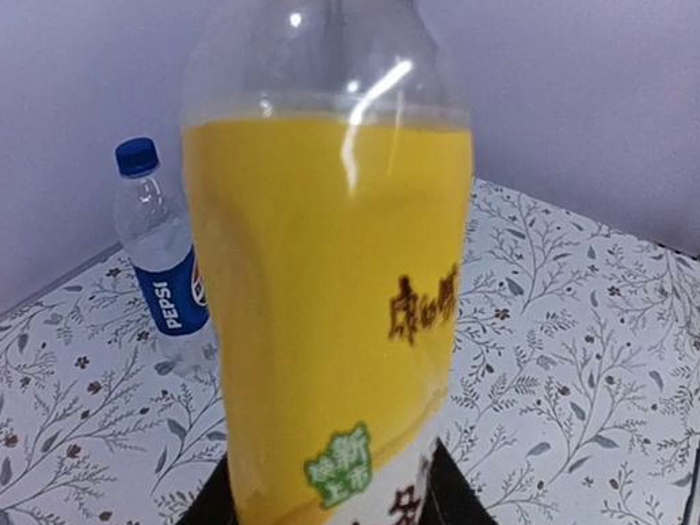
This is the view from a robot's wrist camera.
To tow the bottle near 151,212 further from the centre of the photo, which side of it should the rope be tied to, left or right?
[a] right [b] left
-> b
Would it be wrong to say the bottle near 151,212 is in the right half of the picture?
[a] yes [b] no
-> a
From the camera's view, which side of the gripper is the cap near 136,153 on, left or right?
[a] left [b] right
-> a
